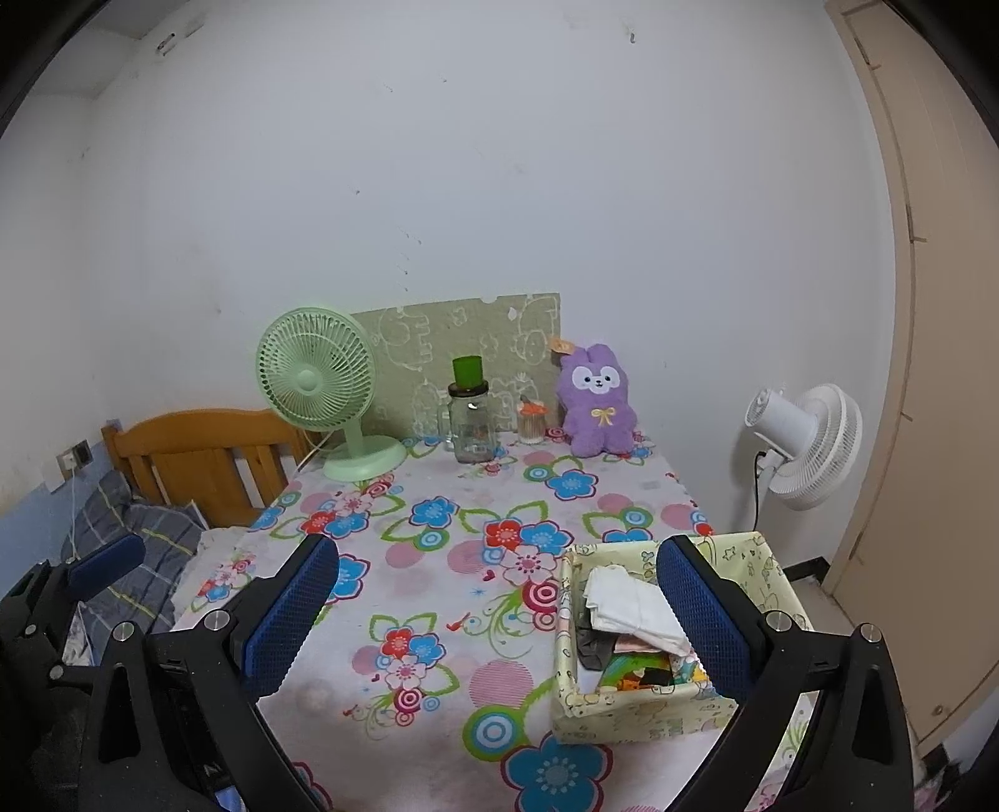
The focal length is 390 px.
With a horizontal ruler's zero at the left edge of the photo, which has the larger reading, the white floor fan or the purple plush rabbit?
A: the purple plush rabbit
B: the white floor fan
B
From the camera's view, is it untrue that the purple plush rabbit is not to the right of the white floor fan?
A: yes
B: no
B
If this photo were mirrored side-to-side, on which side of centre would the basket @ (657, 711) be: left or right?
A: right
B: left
B
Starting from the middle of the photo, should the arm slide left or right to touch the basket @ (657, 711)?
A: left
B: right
B
